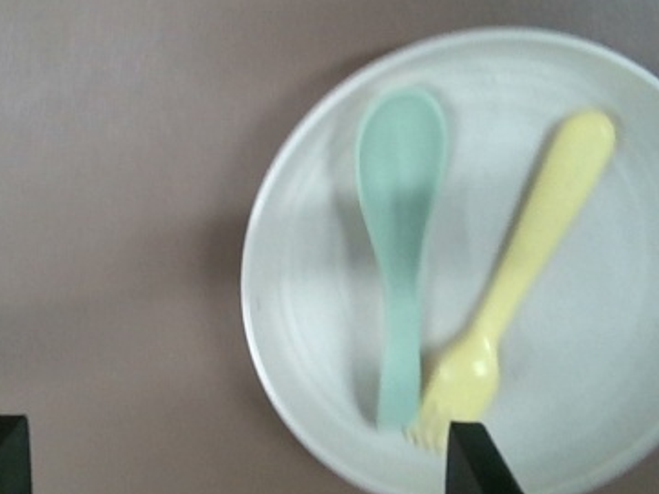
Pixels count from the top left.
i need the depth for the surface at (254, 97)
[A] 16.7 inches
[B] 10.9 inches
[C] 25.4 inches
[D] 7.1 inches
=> B
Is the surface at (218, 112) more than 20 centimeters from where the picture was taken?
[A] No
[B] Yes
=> B
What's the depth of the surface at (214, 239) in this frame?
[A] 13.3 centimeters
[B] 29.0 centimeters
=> B
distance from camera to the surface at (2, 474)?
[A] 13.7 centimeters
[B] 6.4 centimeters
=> A
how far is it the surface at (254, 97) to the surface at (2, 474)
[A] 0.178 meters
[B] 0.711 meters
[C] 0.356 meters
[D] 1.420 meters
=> A
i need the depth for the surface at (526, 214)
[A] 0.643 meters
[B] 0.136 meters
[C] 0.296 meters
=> C
